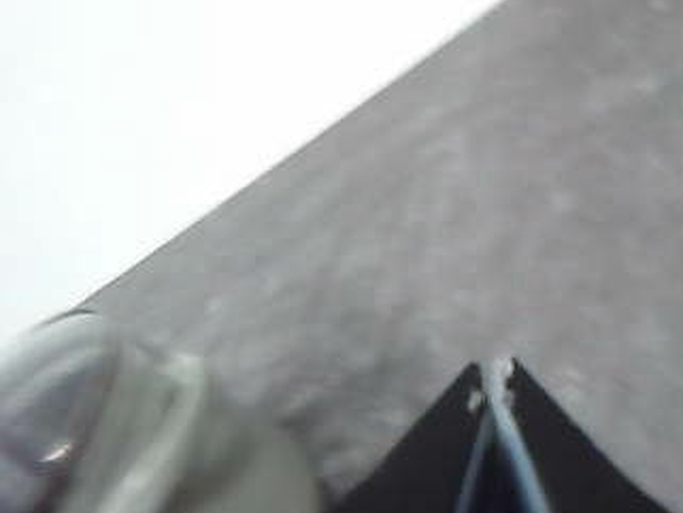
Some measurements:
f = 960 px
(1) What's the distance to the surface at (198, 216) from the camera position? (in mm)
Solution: 987
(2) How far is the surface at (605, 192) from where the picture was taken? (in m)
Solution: 0.473
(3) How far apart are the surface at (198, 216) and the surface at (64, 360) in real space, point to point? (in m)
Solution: 0.516
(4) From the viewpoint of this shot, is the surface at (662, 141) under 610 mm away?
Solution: Yes.
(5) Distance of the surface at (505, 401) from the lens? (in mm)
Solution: 116
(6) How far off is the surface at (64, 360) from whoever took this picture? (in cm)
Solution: 48.0
